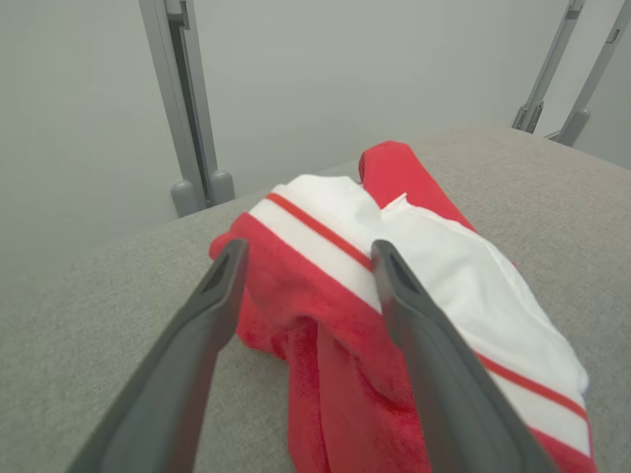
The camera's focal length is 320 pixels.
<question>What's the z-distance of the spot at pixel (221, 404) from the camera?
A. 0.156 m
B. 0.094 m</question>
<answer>A.</answer>
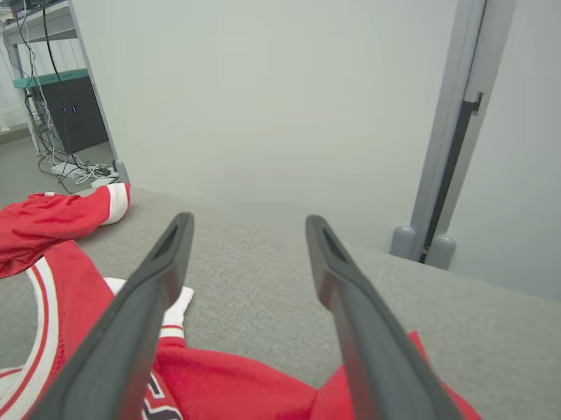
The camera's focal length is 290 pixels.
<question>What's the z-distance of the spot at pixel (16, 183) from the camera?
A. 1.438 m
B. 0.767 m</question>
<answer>A.</answer>
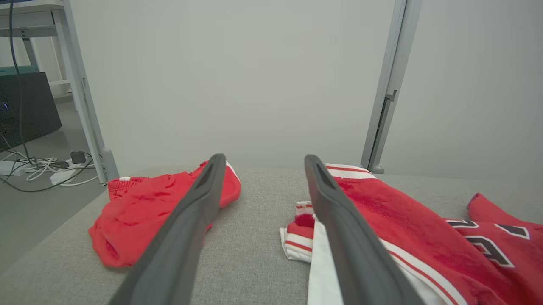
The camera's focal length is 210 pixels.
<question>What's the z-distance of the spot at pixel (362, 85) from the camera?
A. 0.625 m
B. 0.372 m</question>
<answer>A.</answer>
